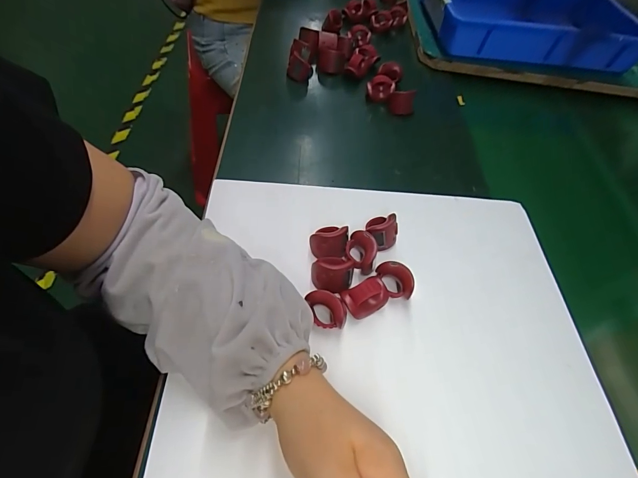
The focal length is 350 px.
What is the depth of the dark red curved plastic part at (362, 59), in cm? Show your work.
Opposite edges: (373, 45), (349, 75)
True size ≈ 6.0 cm
Apparent size = sqrt((373 - 349)^2 + (75 - 45)^2) = 38 px
Depth = focal length * true size / apparent size = 350 * 6.0 / 38 = 55.3 cm
